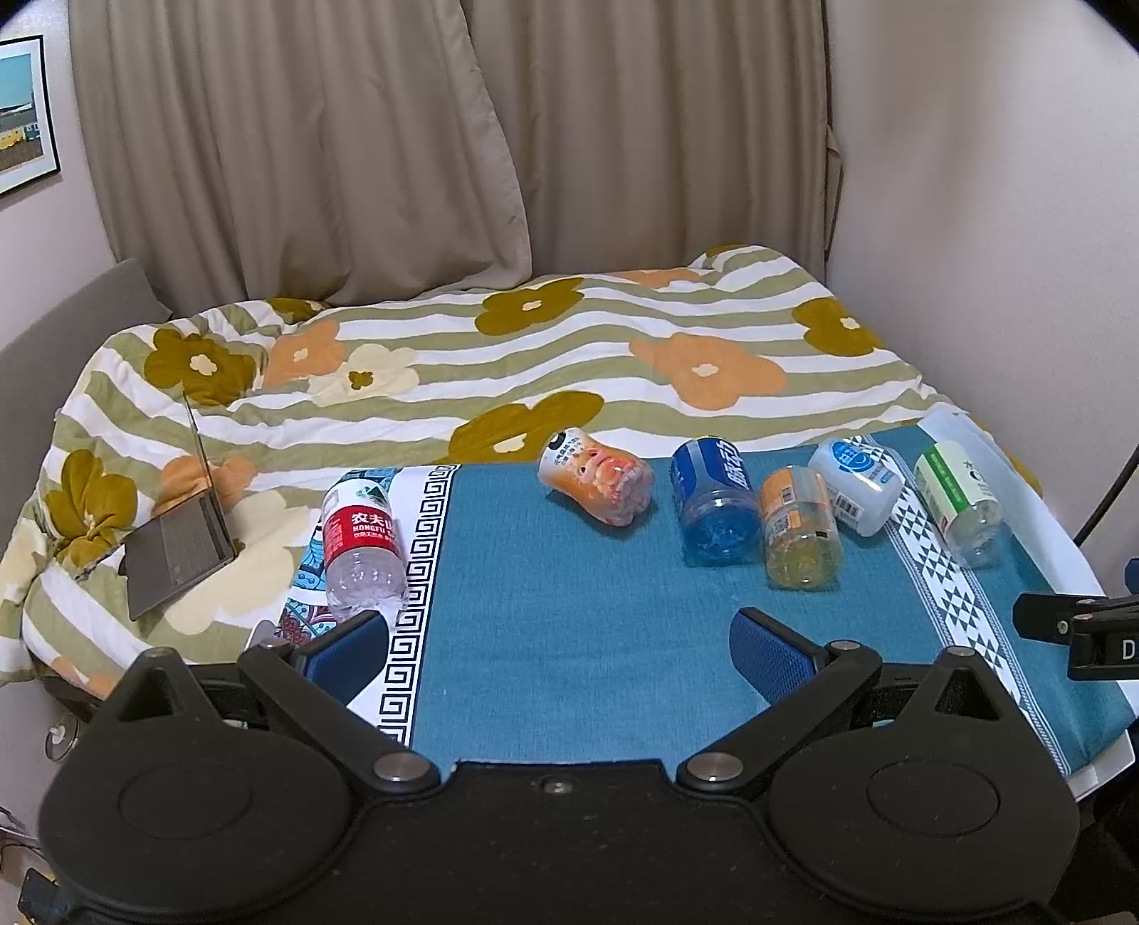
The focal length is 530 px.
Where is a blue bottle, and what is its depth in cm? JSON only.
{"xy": [714, 502], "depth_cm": 37.3}
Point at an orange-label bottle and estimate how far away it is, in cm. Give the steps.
Location: (599, 479)
Edges: (542, 451), (648, 504)
Apparent span = sqrt((648 - 542)**2 + (504 - 451)**2) = 119 px
Physical span ~ 9.8 cm
Depth = focal length * physical span / apparent span = 530 * 9.8 / 119 = 43.6 cm
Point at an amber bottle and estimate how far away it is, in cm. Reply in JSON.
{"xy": [801, 529], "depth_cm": 34.8}
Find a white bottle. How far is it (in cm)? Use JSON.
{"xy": [858, 484], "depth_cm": 38.0}
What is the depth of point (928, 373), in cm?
93.7
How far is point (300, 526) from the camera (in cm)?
73.0
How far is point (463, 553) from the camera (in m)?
0.440
